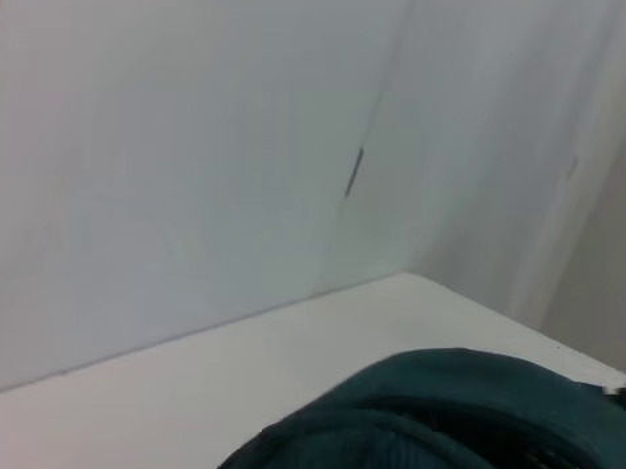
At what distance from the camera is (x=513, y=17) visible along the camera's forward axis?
2.657 ft

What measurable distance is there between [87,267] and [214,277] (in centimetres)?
12.7

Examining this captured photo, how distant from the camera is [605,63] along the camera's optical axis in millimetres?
1184

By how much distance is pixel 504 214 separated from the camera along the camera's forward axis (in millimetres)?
1092

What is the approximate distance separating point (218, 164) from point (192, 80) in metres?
0.070

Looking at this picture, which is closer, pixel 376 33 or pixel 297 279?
pixel 376 33

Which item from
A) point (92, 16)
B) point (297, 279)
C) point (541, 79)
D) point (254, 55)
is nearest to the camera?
point (92, 16)

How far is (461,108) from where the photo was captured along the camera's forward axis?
2.642ft

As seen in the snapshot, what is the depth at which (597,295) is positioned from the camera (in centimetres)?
163.4

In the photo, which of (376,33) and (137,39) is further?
(376,33)

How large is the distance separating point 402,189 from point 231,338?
252 millimetres

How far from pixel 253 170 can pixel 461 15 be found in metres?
0.278

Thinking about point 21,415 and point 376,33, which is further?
point 376,33

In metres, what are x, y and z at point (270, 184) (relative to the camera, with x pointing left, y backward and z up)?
(0.030, -0.576, 0.036)

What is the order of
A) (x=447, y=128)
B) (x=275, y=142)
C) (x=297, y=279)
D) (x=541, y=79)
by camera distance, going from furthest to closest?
(x=541, y=79), (x=447, y=128), (x=297, y=279), (x=275, y=142)

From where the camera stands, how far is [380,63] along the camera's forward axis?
24.81 inches

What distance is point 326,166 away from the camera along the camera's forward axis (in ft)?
2.077

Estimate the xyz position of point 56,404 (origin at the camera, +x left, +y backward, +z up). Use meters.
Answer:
(0.143, -0.460, -0.095)

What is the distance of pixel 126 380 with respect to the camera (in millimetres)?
507

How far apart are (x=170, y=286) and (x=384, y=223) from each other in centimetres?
29.6

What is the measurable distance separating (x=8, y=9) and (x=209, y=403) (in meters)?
0.270

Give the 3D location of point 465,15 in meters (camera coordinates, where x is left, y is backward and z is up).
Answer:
(-0.135, -0.717, 0.194)

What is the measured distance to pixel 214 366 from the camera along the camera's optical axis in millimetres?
560
